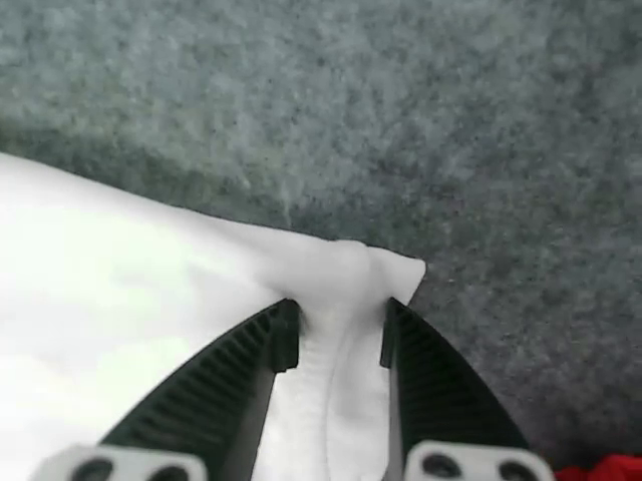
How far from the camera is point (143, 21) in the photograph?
0.330 feet

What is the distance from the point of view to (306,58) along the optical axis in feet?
0.340

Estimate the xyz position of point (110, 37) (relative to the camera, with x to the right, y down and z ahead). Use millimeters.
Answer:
(-49, -46, 102)

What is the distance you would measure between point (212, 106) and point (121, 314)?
0.058 meters

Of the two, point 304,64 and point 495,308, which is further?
point 495,308

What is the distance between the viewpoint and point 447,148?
0.111 meters

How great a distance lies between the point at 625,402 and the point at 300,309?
0.341 feet

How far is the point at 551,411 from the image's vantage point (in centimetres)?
13.8

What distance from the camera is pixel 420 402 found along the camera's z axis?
8.9 cm

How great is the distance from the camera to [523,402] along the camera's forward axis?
0.449ft

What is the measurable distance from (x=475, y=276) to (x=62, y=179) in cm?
10.6

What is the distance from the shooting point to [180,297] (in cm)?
11.6

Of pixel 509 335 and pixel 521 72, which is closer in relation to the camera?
pixel 521 72

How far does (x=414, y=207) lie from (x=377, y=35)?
0.137 feet

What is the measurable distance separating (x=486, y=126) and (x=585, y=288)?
0.177 feet

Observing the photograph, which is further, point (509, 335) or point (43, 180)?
point (509, 335)

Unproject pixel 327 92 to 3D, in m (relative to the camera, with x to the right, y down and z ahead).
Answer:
(-0.001, -0.035, 0.106)

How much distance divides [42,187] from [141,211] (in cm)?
2.3

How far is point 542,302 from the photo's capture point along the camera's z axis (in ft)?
0.412

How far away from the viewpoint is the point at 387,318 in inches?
4.63

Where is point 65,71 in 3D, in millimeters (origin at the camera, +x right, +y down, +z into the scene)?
(-61, -39, 104)
